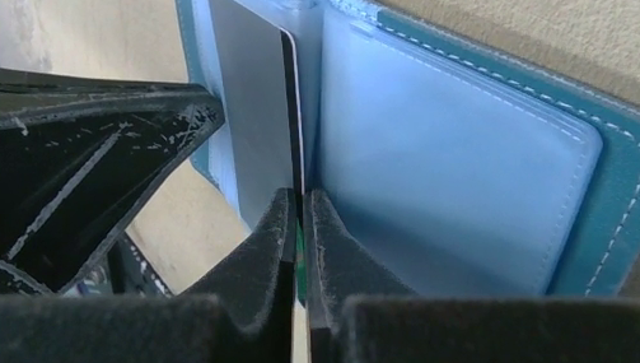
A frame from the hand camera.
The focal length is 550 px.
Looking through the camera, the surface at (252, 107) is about 162 millimetres away.
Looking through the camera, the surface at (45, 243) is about 165 millimetres away.
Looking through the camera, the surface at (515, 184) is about 106 millimetres away.
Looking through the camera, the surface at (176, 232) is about 289 millimetres away.
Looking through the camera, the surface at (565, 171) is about 97 millimetres away.
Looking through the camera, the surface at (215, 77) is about 176 millimetres away.
